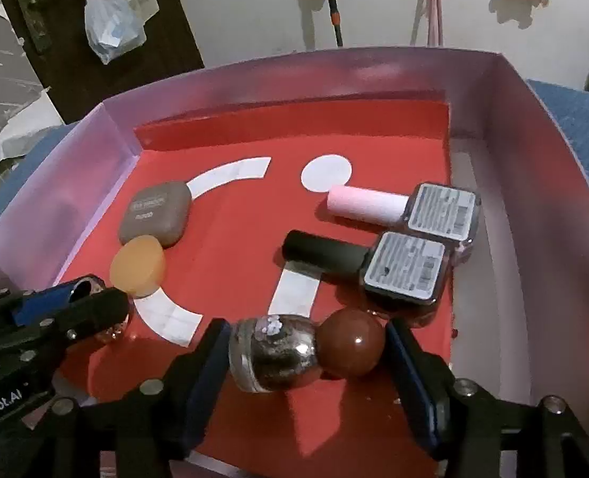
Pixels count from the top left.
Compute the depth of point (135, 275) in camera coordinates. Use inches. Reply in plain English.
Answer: The depth of point (135, 275) is 6.5 in.
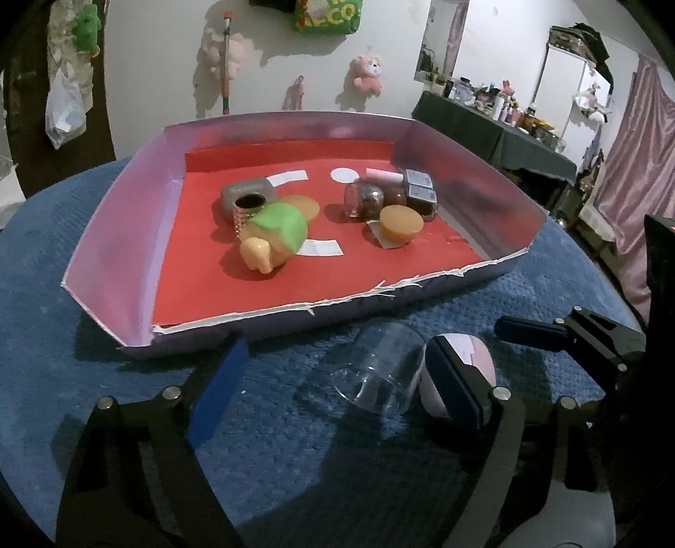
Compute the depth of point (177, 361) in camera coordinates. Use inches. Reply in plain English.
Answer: The depth of point (177, 361) is 4.7 in.
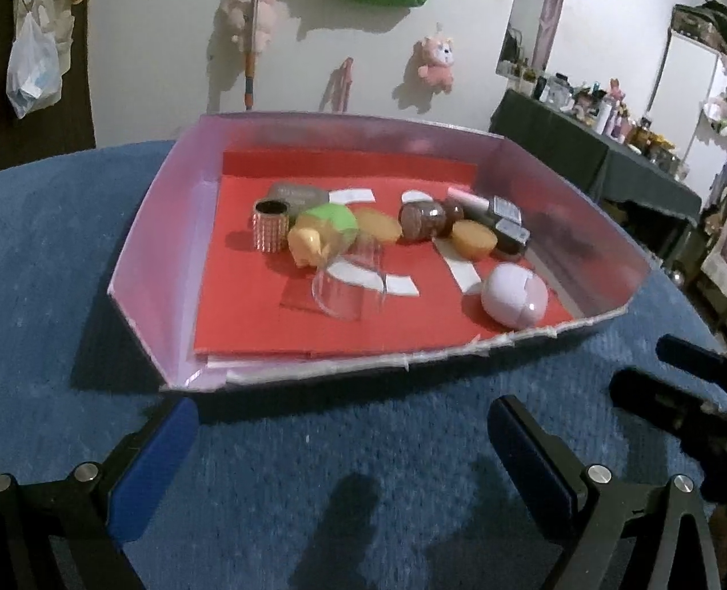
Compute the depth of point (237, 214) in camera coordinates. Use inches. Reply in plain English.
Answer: The depth of point (237, 214) is 10.1 in.
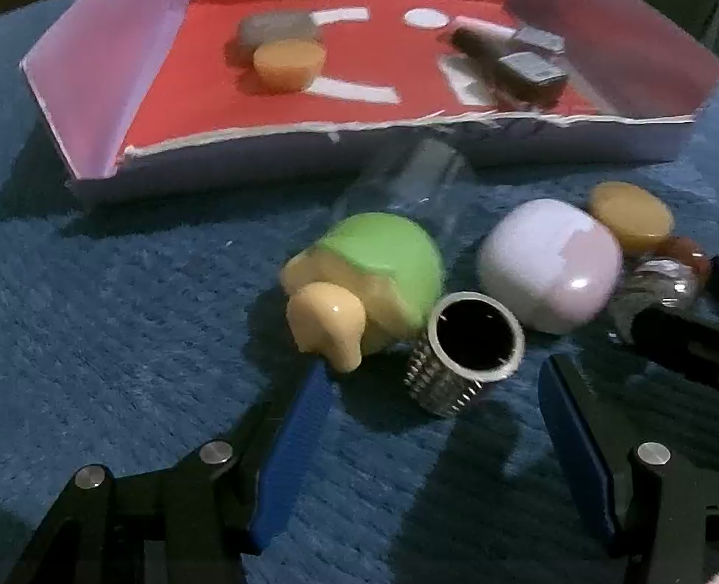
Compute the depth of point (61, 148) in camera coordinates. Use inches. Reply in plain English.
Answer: The depth of point (61, 148) is 5.4 in.
